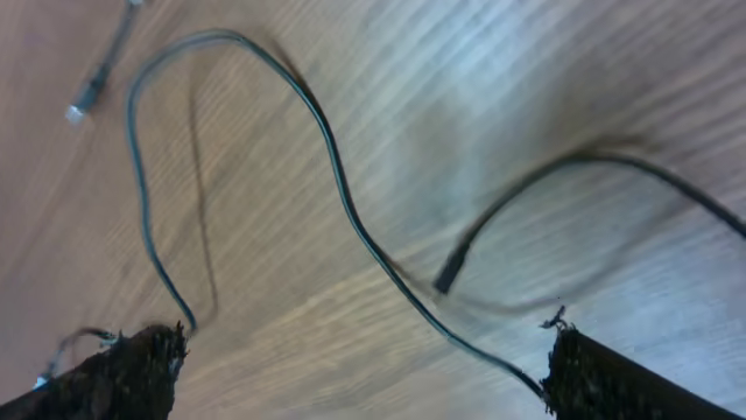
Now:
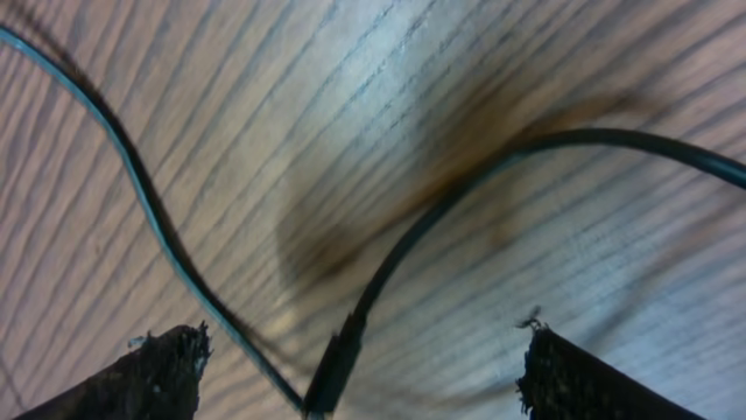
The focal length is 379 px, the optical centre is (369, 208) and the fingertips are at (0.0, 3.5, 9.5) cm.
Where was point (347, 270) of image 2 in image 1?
[454, 222]
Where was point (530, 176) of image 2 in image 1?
[574, 176]
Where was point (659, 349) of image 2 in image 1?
[640, 286]
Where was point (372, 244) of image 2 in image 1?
[473, 206]
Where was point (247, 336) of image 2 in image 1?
[383, 259]
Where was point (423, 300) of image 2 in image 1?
[498, 243]
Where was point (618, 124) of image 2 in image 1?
[630, 152]
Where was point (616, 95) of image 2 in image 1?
[629, 136]
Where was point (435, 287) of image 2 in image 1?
[506, 236]
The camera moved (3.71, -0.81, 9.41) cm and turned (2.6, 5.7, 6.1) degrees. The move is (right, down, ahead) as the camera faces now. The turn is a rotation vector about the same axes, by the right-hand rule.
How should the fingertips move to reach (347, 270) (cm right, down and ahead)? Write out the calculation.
In image 1: (454, 222)
Lens distortion: small
Corrected for the turn = (454, 222) rotated by (-2.6, -5.7, -6.1) degrees = (417, 232)
Shift in x = 417 - 347 = 70 px
Pixels from centre = 417 - 369 = 48 px
Depth = (focal length * move right - pixels from centre * move ahead) / shift = (379 * 3.71 - 48 * 9.41) / 70 = (1406.09 - 451.68) / 70 = 954.41 / 70 = 13.6 cm
Right of the camera = (x - centre x) * depth / focal length = (347 - 369) * 13.6 / 379 = -0.8 cm
Down from the camera = (y - centre y) * depth / focal length = (270 - 208) * 13.6 / 379 = 2.2 cm
Offset = (right, down, depth) - fingertips = (-0.8, 2.2, 13.6) - (0.0, 3.5, 9.5) = (-0.8, -1.3, 4.1) cm
Would closing now pinch that exact spot? no
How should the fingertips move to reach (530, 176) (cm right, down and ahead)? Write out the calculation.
In image 1: (574, 176)
Lens distortion: small
Corrected for the turn = (574, 176) rotated by (-2.6, -5.7, -6.1) degrees = (524, 176)
Shift in x = 524 - 530 = -6 px, too small to triangulate
Estimated depth: about 11.2 cm
Right of the camera = (x - centre x) * depth / focal length = (530 - 369) * 11.2 / 379 = 4.8 cm
Down from the camera = (y - centre y) * depth / focal length = (176 - 208) * 11.2 / 379 = -0.9 cm
Offset = (right, down, depth) - fingertips = (4.8, -0.9, 11.2) - (0.0, 3.5, 9.5) = (4.8, -4.4, 1.7) cm
Would closing now pinch that exact spot? no
